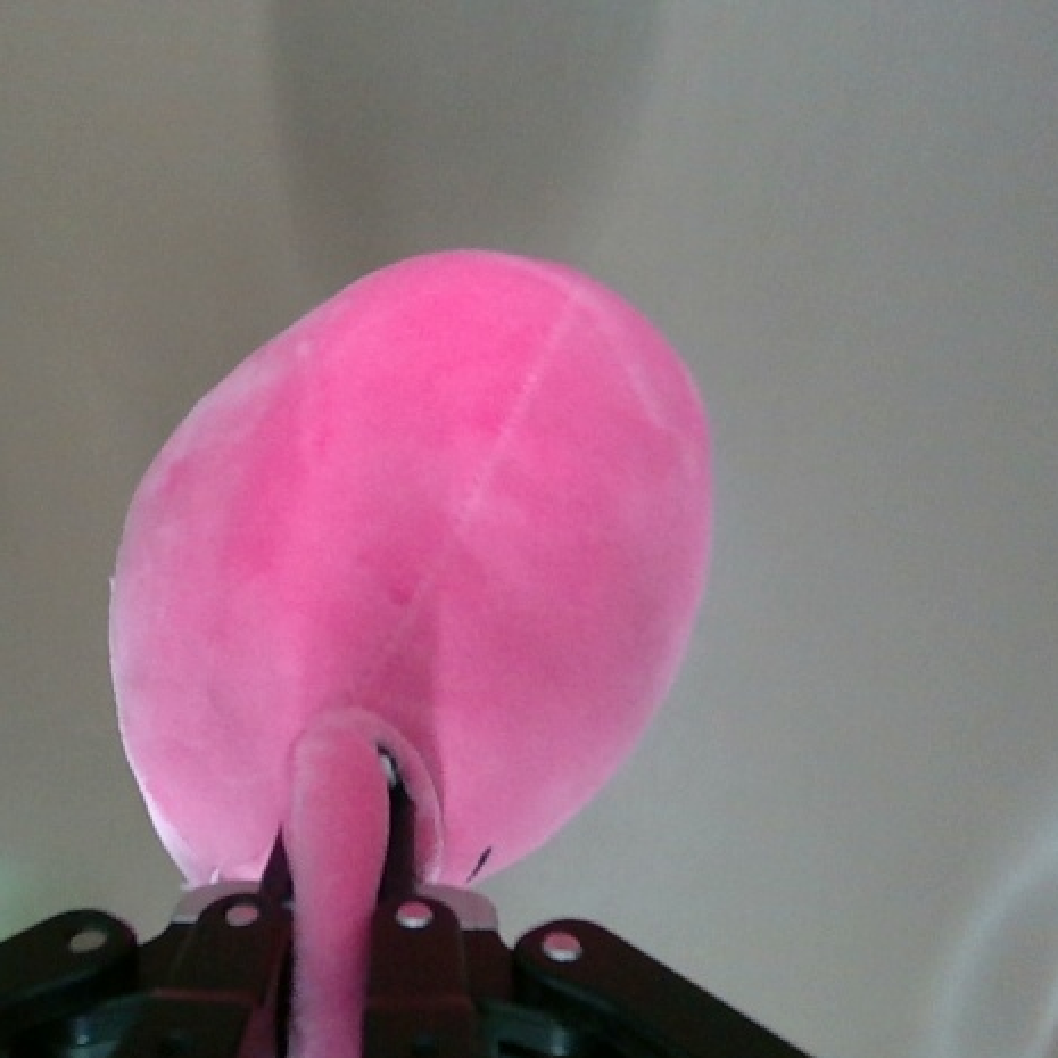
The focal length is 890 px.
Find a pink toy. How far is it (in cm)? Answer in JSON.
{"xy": [422, 535], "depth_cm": 16.3}
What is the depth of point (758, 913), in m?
0.58
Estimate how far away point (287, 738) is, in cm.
14.9
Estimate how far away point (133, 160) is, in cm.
44.4
